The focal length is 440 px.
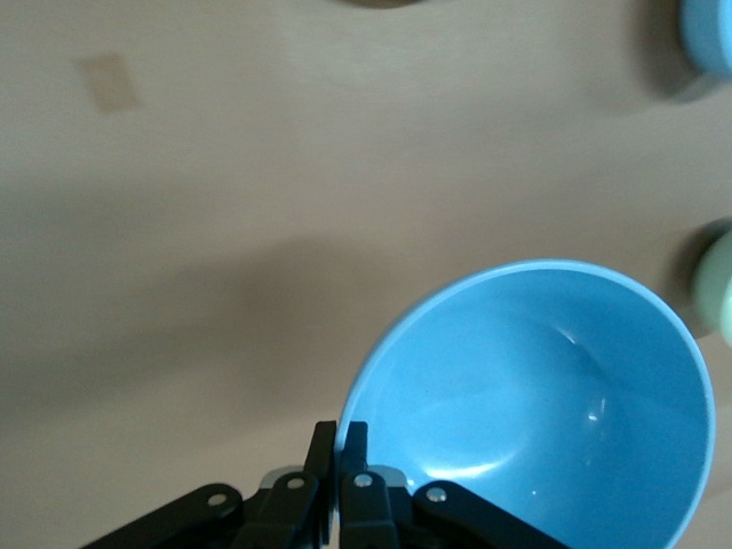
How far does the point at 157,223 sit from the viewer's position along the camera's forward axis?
0.281 metres

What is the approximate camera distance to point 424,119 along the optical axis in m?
0.313

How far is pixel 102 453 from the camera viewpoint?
315mm

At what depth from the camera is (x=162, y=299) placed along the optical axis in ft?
0.970

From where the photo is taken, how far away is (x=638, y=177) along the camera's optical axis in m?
0.387

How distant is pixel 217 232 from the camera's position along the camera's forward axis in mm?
294

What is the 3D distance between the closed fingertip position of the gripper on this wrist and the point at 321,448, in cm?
2.7

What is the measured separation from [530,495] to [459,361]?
59mm

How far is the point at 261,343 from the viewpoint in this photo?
1.071ft

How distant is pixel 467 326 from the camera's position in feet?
0.583

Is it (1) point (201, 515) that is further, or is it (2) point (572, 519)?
(2) point (572, 519)

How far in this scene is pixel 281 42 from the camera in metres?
0.272

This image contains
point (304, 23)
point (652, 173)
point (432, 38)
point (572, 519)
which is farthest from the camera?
point (652, 173)

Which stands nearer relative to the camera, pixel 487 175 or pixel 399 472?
pixel 399 472

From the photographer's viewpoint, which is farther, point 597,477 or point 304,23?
point 304,23

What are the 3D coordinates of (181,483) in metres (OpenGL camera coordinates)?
(-0.146, -0.158, -0.341)

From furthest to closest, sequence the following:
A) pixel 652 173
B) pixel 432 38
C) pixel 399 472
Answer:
1. pixel 652 173
2. pixel 432 38
3. pixel 399 472

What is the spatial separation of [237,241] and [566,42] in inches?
11.13

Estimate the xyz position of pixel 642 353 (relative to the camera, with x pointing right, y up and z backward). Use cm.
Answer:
(9.9, -2.7, -15.9)

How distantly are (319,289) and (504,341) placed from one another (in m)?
0.175

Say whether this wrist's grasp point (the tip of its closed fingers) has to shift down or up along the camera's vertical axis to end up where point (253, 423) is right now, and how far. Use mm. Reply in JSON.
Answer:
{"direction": "down", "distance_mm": 50}

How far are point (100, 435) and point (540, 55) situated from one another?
42.0 cm

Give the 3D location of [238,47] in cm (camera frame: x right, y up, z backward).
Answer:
(-7.9, 14.0, -26.6)

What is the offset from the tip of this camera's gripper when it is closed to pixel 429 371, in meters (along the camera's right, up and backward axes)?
(0.035, 0.025, -0.015)

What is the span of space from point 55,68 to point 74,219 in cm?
8.4

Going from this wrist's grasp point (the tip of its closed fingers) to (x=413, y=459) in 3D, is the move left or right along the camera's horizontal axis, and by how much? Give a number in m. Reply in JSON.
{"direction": "right", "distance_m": 0.028}

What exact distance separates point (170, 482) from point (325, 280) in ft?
0.643
